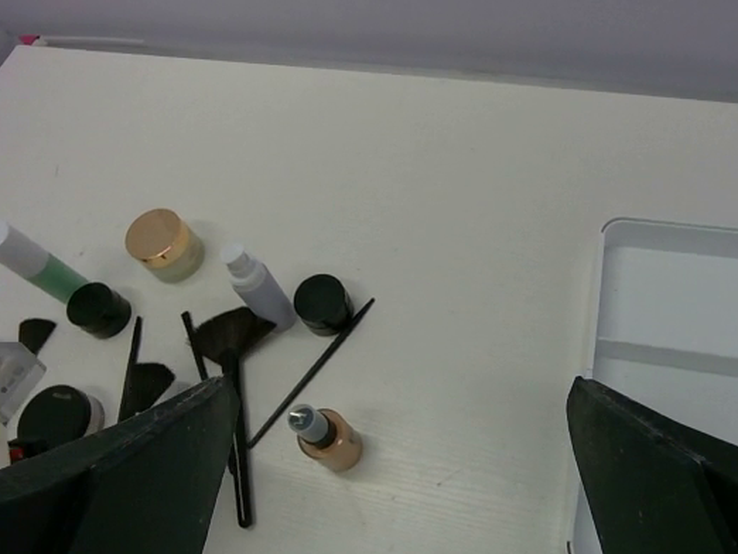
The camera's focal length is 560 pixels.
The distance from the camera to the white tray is 40.6 cm.
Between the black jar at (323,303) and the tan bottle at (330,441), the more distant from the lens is the black jar.
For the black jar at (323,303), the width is 4.3 cm.
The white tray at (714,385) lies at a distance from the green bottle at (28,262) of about 55.4 cm.
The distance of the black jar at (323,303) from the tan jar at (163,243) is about 16.3 cm.
